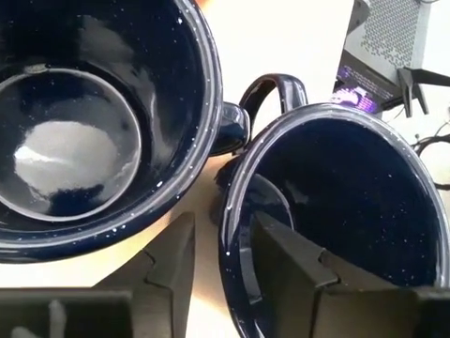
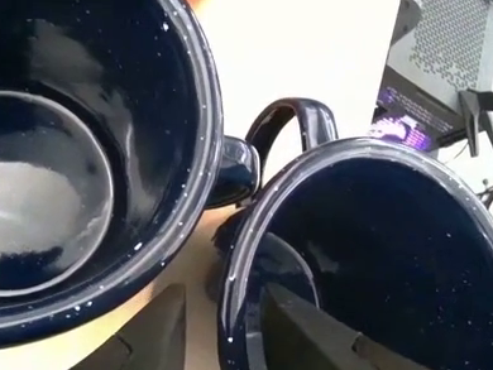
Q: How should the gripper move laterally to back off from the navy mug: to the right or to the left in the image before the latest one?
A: left
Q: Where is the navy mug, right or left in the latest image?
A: right
